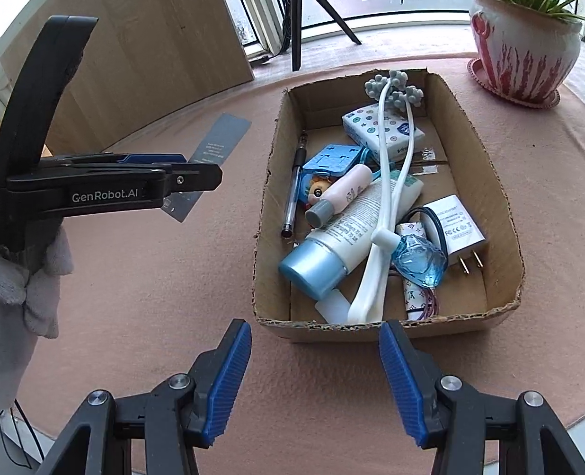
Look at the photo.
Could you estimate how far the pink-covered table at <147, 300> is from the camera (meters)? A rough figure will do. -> 0.29 meters
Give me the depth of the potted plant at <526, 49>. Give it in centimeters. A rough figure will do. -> 20 centimeters
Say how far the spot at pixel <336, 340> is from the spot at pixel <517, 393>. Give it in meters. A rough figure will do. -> 0.15 meters
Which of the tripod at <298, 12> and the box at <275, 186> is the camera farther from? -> the tripod
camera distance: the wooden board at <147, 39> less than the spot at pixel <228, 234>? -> nope
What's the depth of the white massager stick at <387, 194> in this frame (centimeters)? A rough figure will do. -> 21 centimeters
